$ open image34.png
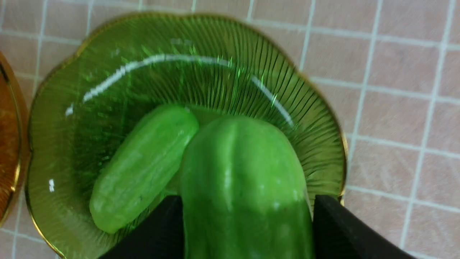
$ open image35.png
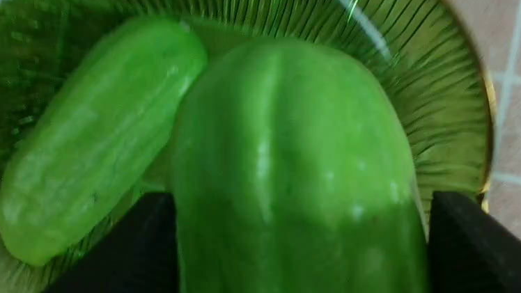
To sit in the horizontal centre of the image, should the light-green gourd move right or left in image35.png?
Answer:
Right
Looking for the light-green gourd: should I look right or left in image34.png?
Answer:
Left
